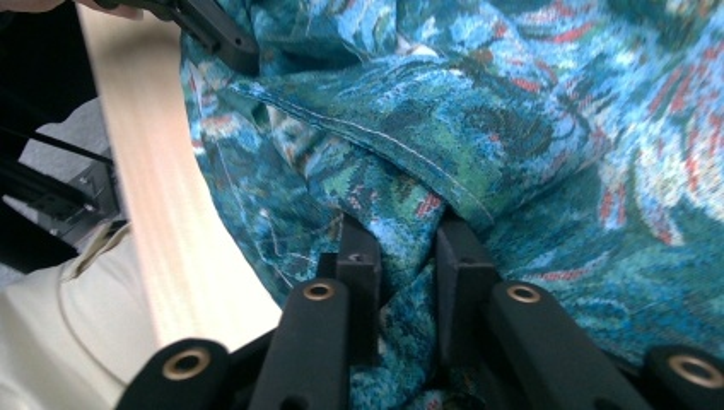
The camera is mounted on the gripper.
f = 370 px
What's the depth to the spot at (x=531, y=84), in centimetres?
Around 10.6 cm.
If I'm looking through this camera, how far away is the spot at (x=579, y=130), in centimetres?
9.7 cm or so.
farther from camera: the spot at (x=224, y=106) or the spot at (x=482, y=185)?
The more distant is the spot at (x=224, y=106).
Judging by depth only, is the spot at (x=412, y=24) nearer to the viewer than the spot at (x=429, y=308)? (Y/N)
N
